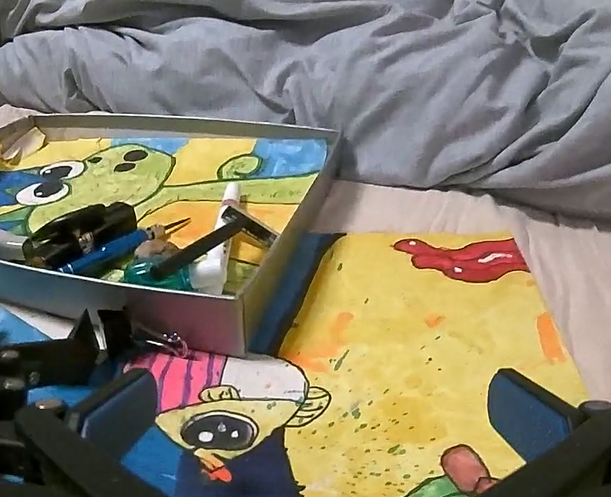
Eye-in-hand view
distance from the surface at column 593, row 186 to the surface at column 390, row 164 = 16 centimeters.
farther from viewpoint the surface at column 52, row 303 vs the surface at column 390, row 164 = The surface at column 390, row 164.
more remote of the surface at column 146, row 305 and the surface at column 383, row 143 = The surface at column 383, row 143.
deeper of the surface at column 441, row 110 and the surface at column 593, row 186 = The surface at column 441, row 110.
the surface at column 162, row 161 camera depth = 43 centimeters.
